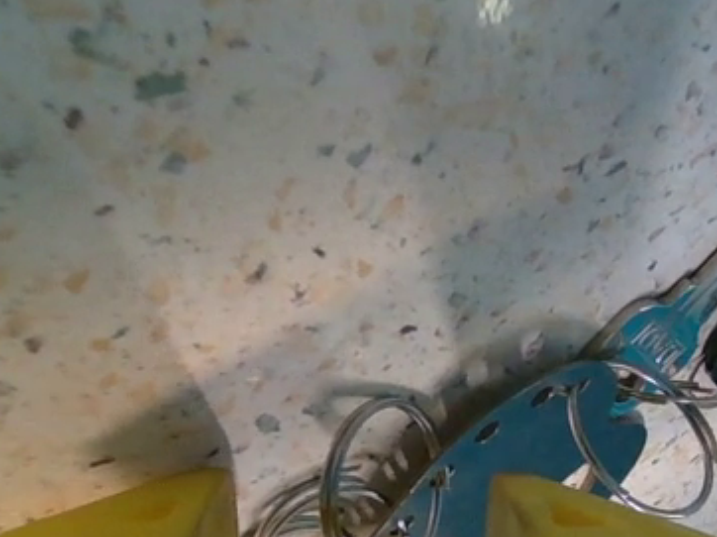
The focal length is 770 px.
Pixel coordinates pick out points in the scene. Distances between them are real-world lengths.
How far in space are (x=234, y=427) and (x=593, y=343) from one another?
5.8cm

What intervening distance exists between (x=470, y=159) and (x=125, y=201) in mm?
36

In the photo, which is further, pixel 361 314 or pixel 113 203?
pixel 361 314

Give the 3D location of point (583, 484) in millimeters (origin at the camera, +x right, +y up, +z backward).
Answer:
(43, -41, -150)

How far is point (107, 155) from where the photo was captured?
2.36 inches

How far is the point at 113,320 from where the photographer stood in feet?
0.23

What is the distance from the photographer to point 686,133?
9.6cm

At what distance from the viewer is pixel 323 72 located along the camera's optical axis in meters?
0.07

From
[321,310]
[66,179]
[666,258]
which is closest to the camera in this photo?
[66,179]

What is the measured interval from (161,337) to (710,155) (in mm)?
74

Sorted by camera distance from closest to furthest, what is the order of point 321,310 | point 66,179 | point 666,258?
point 66,179
point 321,310
point 666,258

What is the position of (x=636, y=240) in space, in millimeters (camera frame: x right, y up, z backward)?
(38, 4, -107)

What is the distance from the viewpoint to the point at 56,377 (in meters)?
0.07

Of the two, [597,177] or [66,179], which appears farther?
[597,177]

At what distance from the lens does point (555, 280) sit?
103mm

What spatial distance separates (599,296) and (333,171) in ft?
0.18

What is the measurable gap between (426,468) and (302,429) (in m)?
0.02

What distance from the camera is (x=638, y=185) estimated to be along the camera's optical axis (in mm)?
98

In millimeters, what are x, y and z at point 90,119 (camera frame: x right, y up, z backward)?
(-20, 11, -57)

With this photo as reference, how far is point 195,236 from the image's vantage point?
69 mm

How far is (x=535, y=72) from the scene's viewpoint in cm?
7.7

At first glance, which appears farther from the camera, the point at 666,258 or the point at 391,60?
the point at 666,258
